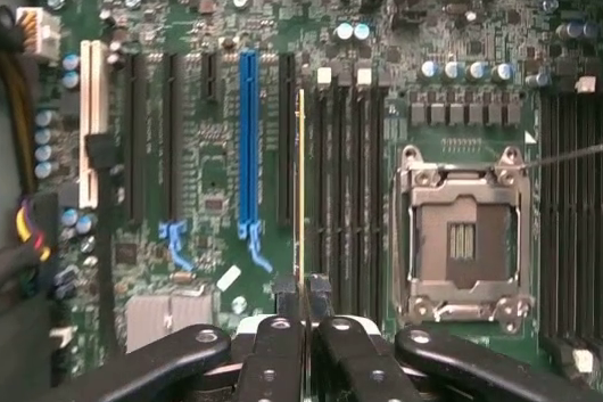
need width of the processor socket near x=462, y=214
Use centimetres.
Probably around 8 centimeters.
